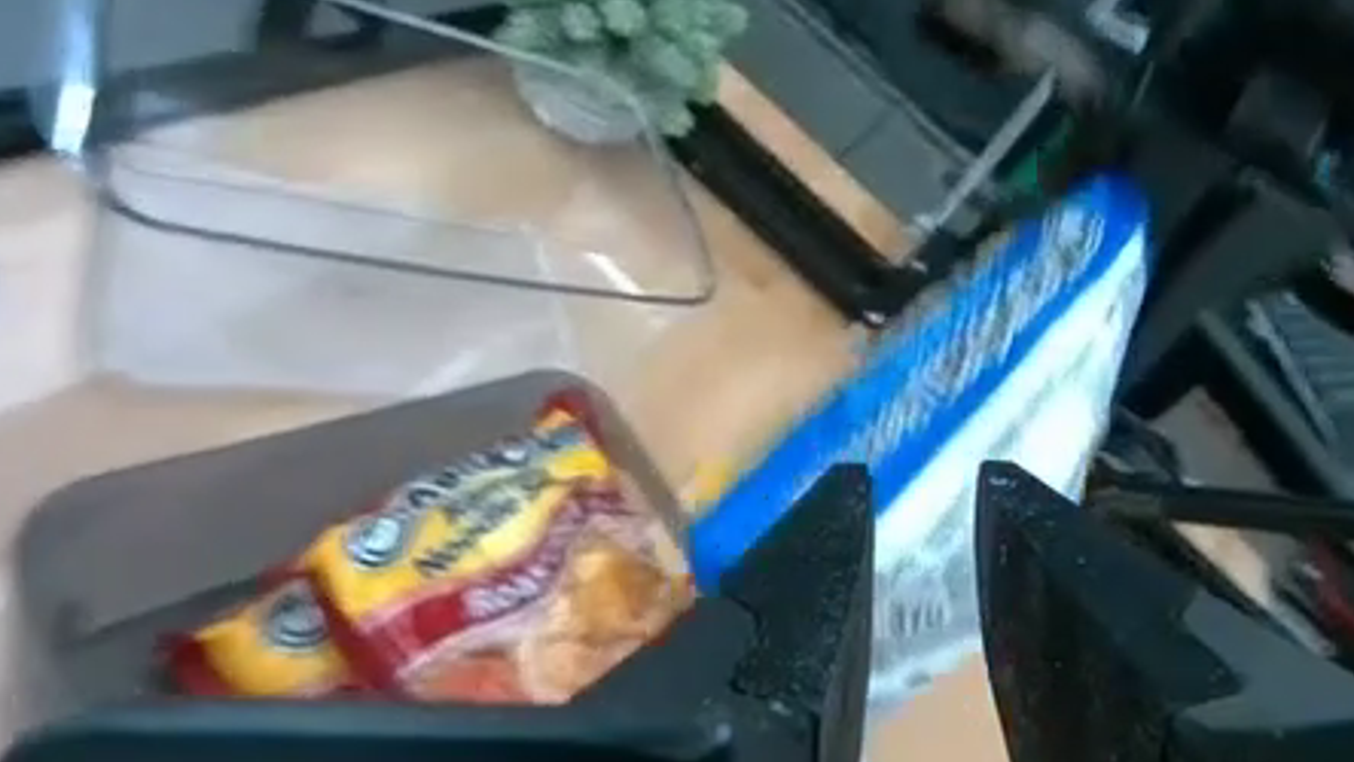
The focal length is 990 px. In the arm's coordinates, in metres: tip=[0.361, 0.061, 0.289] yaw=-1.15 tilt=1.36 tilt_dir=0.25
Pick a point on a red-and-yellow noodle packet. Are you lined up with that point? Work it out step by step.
Red-and-yellow noodle packet: at (437, 568)
Going straight down, the gripper lands: below the image
Gap right in the image ≈ -0.006 m
Gap up in the image ≈ 0.133 m
Image right, in the arm's axes = (cos(yaw), sin(yaw)) = (cos(-1.15), sin(-1.15)) = (0.408, -0.913)
Image up, in the arm's axes = (-sin(yaw), cos(yaw)) = (0.913, 0.408)
Move = gap right * image right + gap up * image up = -0.006 * (0.408, -0.913) + 0.133 * (0.913, 0.408) = (0.119, 0.060) m
Goal = tip + move = (0.361, 0.061) + (0.119, 0.060) = (0.480, 0.121) m
Length of the move = sqrt(0.119^2 + 0.060^2) = 0.133 m
Lined up (within 0.02 m)? 0.133 >= 0.02, so no
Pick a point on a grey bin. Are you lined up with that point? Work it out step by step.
Grey bin: at (105, 544)
Going straight down, the gripper lands: below the image
Gap right in the image ≈ -0.098 m
Gap up in the image ≈ 0.149 m
Image right, in the arm's axes = (cos(yaw), sin(yaw)) = (cos(-1.15), sin(-1.15)) = (0.408, -0.913)
Image up, in the arm's axes = (-sin(yaw), cos(yaw)) = (0.913, 0.408)
Move = gap right * image right + gap up * image up = -0.098 * (0.408, -0.913) + 0.149 * (0.913, 0.408) = (0.096, 0.150) m
Goal = tip + move = (0.361, 0.061) + (0.096, 0.150) = (0.457, 0.211) m
Length of the move = sqrt(0.096^2 + 0.150^2) = 0.178 m
Lined up (within 0.02 m)? 0.178 >= 0.02, so no
